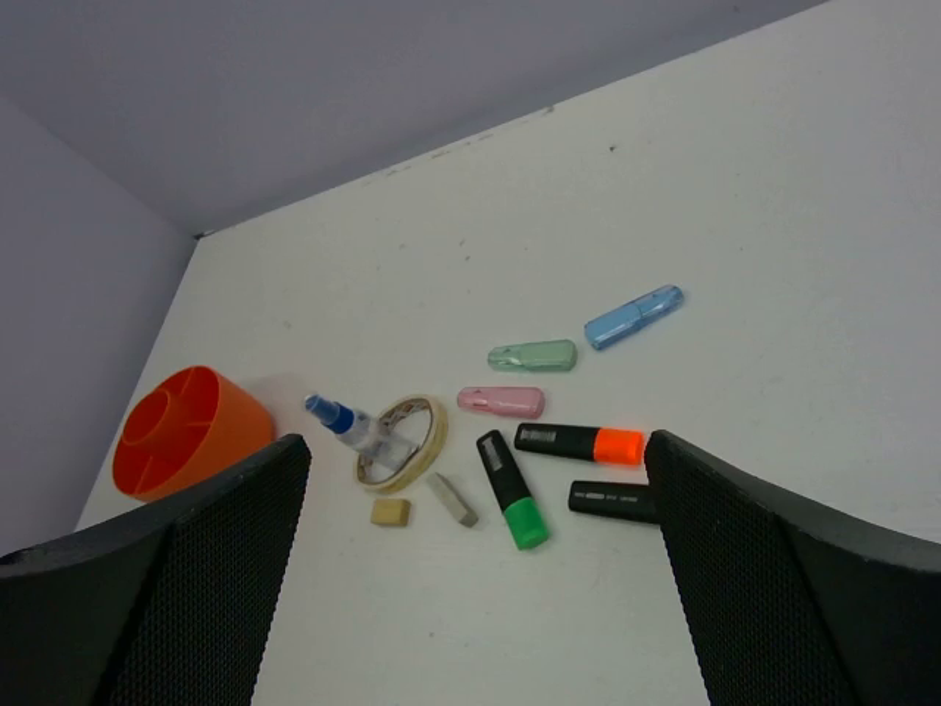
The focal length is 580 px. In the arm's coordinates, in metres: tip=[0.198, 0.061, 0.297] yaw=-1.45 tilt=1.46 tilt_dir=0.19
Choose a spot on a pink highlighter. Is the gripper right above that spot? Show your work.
Pink highlighter: pixel (524, 403)
Going straight down, the gripper lands at: (709, 605)
Error right in the image ≈ -0.117 m
Error up in the image ≈ 0.167 m
Image right, in the arm's axes = (cos(yaw), sin(yaw)) = (cos(-1.45), sin(-1.45)) = (0.121, -0.993)
Image up, in the arm's axes = (-sin(yaw), cos(yaw)) = (0.993, 0.121)
Move = error right × image right + error up × image up = -0.117 × (0.121, -0.993) + 0.167 × (0.993, 0.121) = (0.152, 0.136) m
Goal = tip + move = (0.198, 0.061) + (0.152, 0.136) = (0.350, 0.197) m
Distance to move = √(0.152² + 0.136²) = 0.204 m
Lined up (within 0.02 m)? 0.204 ≥ 0.02, so no
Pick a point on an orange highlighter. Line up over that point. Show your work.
Orange highlighter: pixel (596, 444)
Going straight down, the gripper lands at: (709, 605)
Error right in the image ≈ -0.057 m
Error up in the image ≈ 0.115 m
Image right, in the arm's axes = (cos(yaw), sin(yaw)) = (cos(-1.45), sin(-1.45)) = (0.121, -0.993)
Image up, in the arm's axes = (-sin(yaw), cos(yaw)) = (0.993, 0.121)
Move = error right × image right + error up × image up = -0.057 × (0.121, -0.993) + 0.115 × (0.993, 0.121) = (0.107, 0.071) m
Goal = tip + move = (0.198, 0.061) + (0.107, 0.071) = (0.305, 0.132) m
Distance to move = √(0.107² + 0.071²) = 0.128 m
Lined up before moving (within 0.02 m)? 0.128 ≥ 0.02, so no
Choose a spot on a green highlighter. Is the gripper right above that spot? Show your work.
Green highlighter: pixel (547, 356)
Going straight down, the gripper lands at: (709, 605)
Error right in the image ≈ -0.094 m
Error up in the image ≈ 0.208 m
Image right, in the arm's axes = (cos(yaw), sin(yaw)) = (cos(-1.45), sin(-1.45)) = (0.121, -0.993)
Image up, in the arm's axes = (-sin(yaw), cos(yaw)) = (0.993, 0.121)
Move = error right × image right + error up × image up = -0.094 × (0.121, -0.993) + 0.208 × (0.993, 0.121) = (0.195, 0.119) m
Goal = tip + move = (0.198, 0.061) + (0.195, 0.119) = (0.393, 0.180) m
Distance to move = √(0.195² + 0.119²) = 0.228 m
Lined up (within 0.02 m)? 0.228 ≥ 0.02, so no
